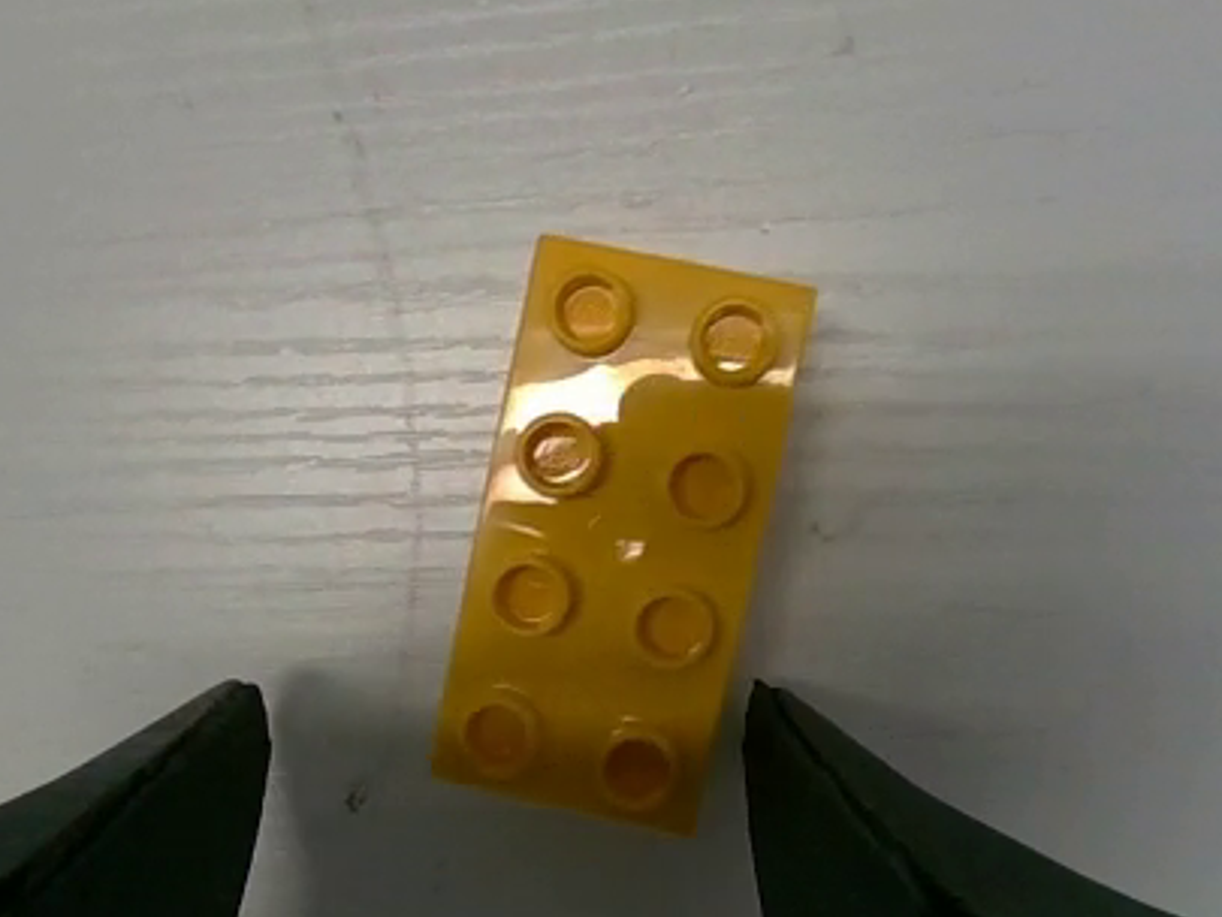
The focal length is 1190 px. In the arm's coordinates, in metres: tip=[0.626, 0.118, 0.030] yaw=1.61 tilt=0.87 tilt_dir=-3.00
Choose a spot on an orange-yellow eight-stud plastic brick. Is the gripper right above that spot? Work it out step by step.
Orange-yellow eight-stud plastic brick: at (629, 538)
Where the gripper would land: (503, 716)
Error right in the picture ≈ 0.016 m
Error up in the picture ≈ 0.022 m
Picture right, in the arm's axes = (cos(yaw), sin(yaw)) = (cos(1.61), sin(1.61)) = (-0.039, 0.999)
Picture up, in the arm's axes = (-sin(yaw), cos(yaw)) = (-0.999, -0.039)
Move = error right × picture right + error up × picture up = 0.016 × (-0.039, 0.999) + 0.022 × (-0.999, -0.039) = (-0.023, 0.015) m
New position = tip + move = (0.626, 0.118) + (-0.023, 0.015) = (0.603, 0.133) m
Length of the move = √((-0.023)² + 0.015²) = 0.027 m
Lined up (within 0.02 m)? 0.027 ≥ 0.02, so no
